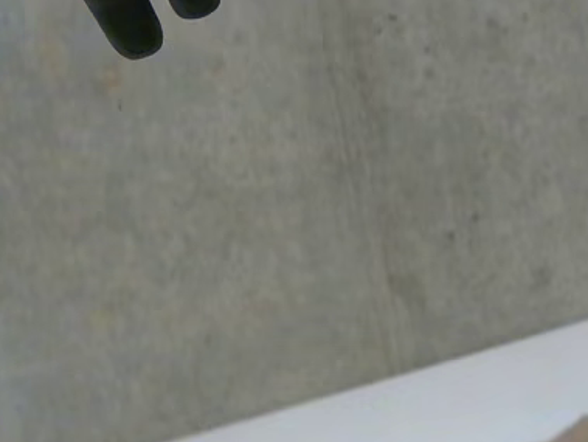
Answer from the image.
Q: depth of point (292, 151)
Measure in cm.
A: 70.1 cm.
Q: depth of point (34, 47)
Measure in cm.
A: 66.1 cm.
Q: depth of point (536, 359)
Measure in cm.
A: 69.7 cm.
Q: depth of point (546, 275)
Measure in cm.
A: 75.4 cm.
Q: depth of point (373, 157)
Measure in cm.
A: 71.3 cm.
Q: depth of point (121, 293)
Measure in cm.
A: 69.3 cm.
